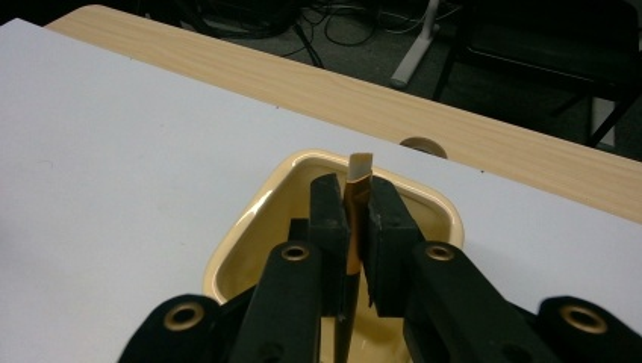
How much distance separates the camera from the thin brush-like stick seen at 358,185? (in centimetres) Round it.
=> Approximately 9 cm.
Tell me the distance from the viewpoint to the point at 391,162. (in centimetres) Round it.
=> Approximately 29 cm.
What distance is the point at 621,170 from the camera at? (in centimetres) Round it.
=> Approximately 31 cm.
How far do you reckon the point at 639,165 is from the thin brush-like stick seen at 358,185? (in centimetres) Round it.
=> Approximately 37 cm.
What's the range from the camera to the point at 244,145? (in centimetres) Round it.
=> Approximately 30 cm.
Give me the range from the camera to the point at 306,83. (in centimetres) Round it.
=> Approximately 39 cm.
Okay, the point at 639,165 versus the point at 186,55: which one's closer to the camera?
=> The point at 639,165.
